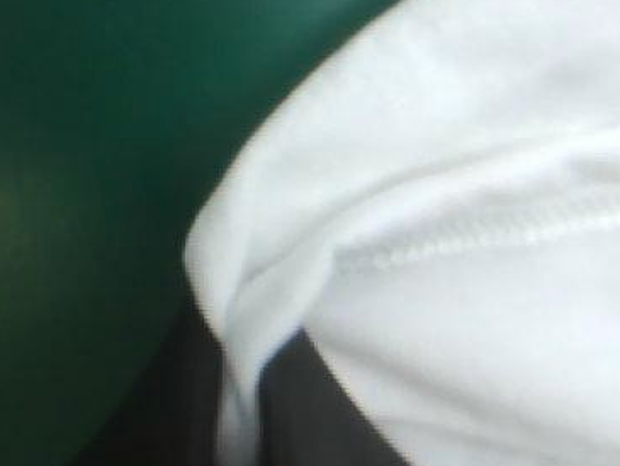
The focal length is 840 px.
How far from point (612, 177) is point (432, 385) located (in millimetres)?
41

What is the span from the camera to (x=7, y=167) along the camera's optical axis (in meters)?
0.118

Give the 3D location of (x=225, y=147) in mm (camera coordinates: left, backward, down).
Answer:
(12, -122, -13)

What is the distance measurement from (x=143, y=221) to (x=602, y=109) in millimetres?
69

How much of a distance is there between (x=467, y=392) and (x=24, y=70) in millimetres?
80

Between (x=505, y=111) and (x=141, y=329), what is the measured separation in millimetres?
65

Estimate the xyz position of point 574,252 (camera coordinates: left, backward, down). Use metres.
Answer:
(-0.039, -0.131, 0.003)

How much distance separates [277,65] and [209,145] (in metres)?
0.016

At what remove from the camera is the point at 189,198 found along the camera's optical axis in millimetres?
125

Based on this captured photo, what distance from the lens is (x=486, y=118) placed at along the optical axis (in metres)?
0.123

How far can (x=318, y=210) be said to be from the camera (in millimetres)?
121

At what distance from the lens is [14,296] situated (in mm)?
129

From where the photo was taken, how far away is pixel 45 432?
0.142 meters

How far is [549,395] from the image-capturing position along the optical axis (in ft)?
0.439

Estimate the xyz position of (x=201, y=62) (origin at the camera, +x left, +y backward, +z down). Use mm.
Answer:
(15, -115, -24)

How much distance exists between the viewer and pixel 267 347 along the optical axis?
0.102m

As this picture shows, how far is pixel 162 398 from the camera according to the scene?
0.089 metres
